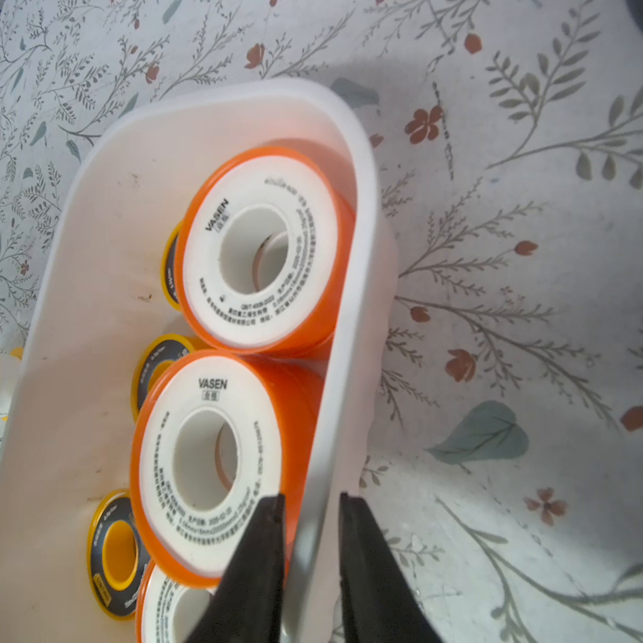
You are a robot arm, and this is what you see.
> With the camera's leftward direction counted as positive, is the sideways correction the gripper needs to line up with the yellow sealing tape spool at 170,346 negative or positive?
positive
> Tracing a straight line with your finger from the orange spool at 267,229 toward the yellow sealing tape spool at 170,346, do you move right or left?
left
